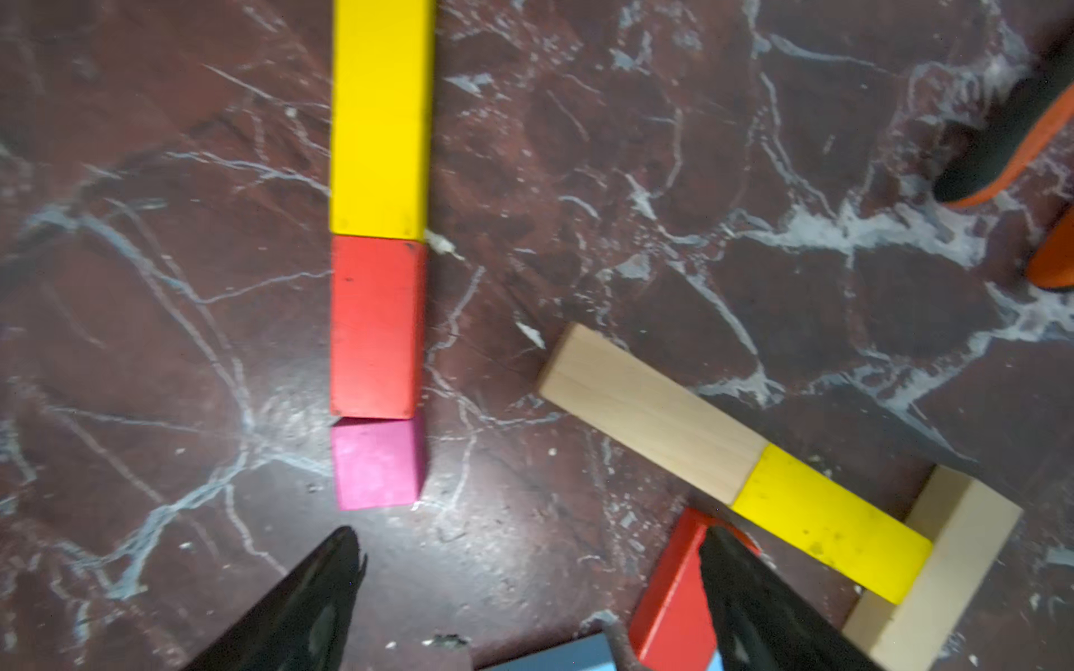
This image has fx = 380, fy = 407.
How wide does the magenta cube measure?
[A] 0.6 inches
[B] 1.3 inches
[B] 1.3 inches
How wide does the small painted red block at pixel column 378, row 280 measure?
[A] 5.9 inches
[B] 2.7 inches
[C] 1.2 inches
[C] 1.2 inches
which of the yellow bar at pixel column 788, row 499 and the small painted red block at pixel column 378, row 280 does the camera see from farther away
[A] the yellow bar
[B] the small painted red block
[A] the yellow bar
